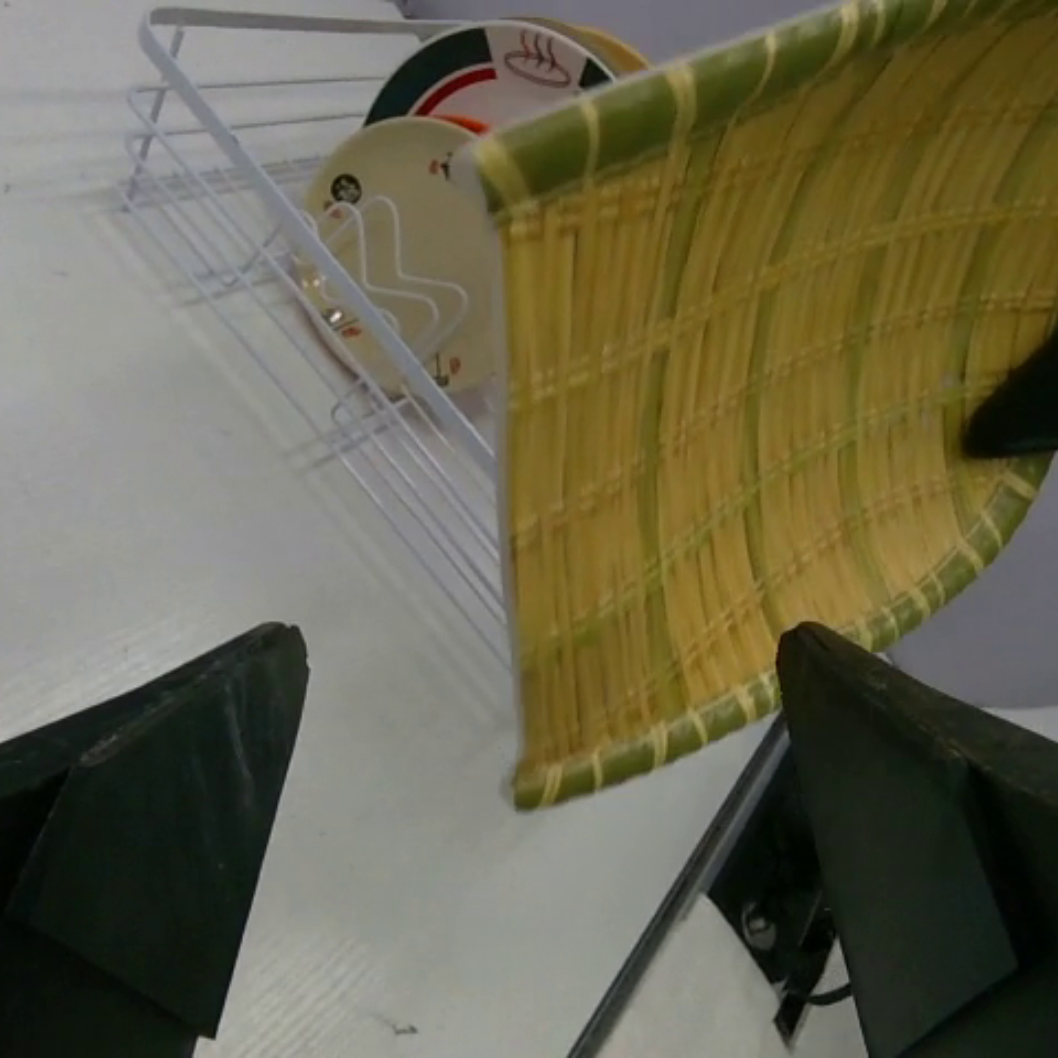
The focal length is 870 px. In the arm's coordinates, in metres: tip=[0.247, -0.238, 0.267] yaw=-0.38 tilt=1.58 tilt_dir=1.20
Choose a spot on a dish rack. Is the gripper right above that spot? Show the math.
Dish rack: at (228, 148)
Going straight down, the gripper lands at: (90, 942)
Offset right in the image ≈ -0.077 m (as if seen from straight overhead; perspective puts the point's pixel right of the landing spot)
Offset up in the image ≈ 0.289 m
Image right, in the arm's axes = (cos(yaw), sin(yaw)) = (cos(-0.38), sin(-0.38)) = (0.929, -0.371)
Image up, in the arm's axes = (-sin(yaw), cos(yaw)) = (0.371, 0.929)
Move = offset right · image right + offset up · image up = -0.077 · (0.929, -0.371) + 0.289 · (0.371, 0.929) = (0.036, 0.297) m
New position = tip + move = (0.247, -0.238) + (0.036, 0.297) = (0.283, 0.059) m
Distance to move = √(0.036² + 0.297²) = 0.299 m
Lined up (within 0.02 m)? 0.299 ≥ 0.02, so no
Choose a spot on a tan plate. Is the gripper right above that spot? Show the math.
Tan plate: at (395, 159)
Going straight down, the gripper lands at: (90, 942)
Offset right in the image ≈ -0.002 m
Offset up in the image ≈ 0.383 m
Image right, in the arm's axes = (cos(yaw), sin(yaw)) = (cos(-0.38), sin(-0.38)) = (0.929, -0.371)
Image up, in the arm's axes = (-sin(yaw), cos(yaw)) = (0.371, 0.929)
Move = offset right · image right + offset up · image up = -0.002 · (0.929, -0.371) + 0.383 · (0.371, 0.929) = (0.140, 0.357) m
New position = tip + move = (0.247, -0.238) + (0.140, 0.357) = (0.387, 0.119) m
Distance to move = √(0.140² + 0.357²) = 0.383 m
Lined up (within 0.02 m)? 0.383 ≥ 0.02, so no
